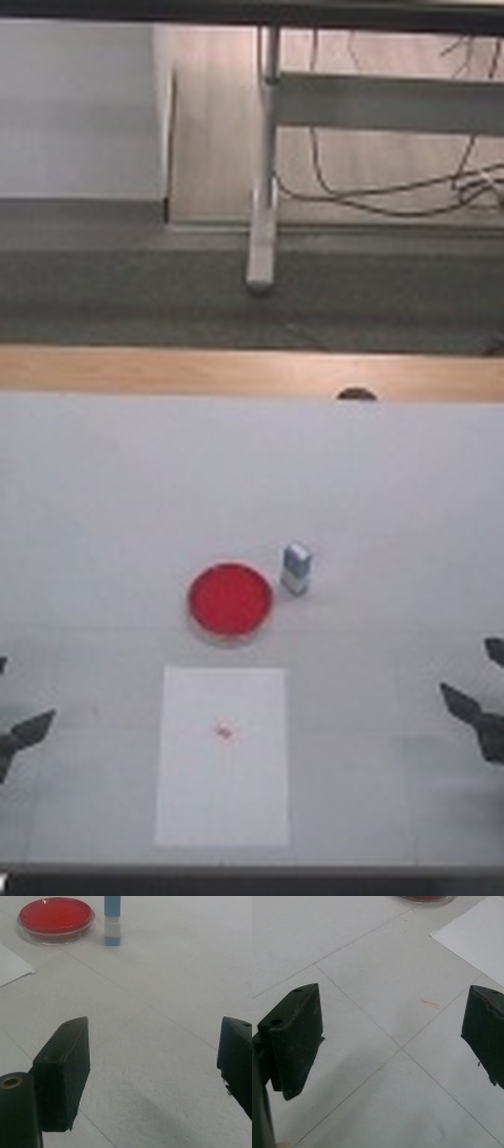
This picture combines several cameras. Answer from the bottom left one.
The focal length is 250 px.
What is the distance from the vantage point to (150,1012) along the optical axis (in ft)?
0.624

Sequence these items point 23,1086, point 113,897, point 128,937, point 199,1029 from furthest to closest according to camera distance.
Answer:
point 128,937, point 113,897, point 199,1029, point 23,1086

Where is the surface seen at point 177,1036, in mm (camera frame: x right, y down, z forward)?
(37, 10, 176)

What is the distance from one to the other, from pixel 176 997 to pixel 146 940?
0.089 metres

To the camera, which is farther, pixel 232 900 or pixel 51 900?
pixel 232 900

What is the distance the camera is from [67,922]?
0.254 m

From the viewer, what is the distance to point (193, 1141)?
0.422 ft

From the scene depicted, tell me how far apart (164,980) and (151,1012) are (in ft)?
0.135

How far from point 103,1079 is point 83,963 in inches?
4.79

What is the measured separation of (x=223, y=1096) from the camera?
0.480 ft

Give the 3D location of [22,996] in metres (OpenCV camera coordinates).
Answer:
(-0.083, -0.020, 0.199)

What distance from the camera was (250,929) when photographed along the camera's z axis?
282 millimetres

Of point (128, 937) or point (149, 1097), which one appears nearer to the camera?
point (149, 1097)

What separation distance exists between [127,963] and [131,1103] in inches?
5.34

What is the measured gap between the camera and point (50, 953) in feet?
0.785

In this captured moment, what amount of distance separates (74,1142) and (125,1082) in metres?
0.043

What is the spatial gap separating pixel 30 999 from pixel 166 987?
0.112 meters

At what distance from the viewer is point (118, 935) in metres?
0.245

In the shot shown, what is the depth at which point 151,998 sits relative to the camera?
0.657ft

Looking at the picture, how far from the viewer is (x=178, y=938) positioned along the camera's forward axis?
264 millimetres

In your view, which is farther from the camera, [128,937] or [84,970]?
[128,937]

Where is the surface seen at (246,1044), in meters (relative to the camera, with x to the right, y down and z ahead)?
(0.040, 0.007, 0.080)

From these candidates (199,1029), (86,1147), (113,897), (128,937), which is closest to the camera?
(86,1147)
